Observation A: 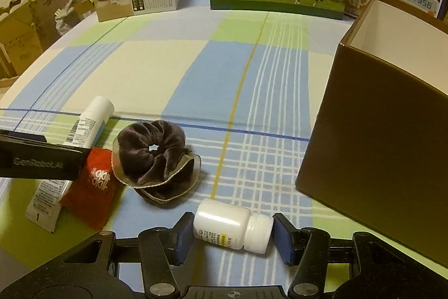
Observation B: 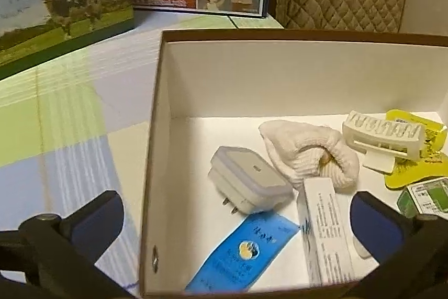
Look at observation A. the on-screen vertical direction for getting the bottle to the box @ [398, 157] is up
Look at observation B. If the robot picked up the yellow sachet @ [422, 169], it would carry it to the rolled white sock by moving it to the left in the frame.
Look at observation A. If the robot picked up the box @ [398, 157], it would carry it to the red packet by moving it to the left in the frame.
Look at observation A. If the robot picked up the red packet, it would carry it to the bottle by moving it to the right in the frame.
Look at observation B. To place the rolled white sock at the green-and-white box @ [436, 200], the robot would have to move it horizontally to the right in the image.
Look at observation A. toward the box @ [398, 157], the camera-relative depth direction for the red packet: closer
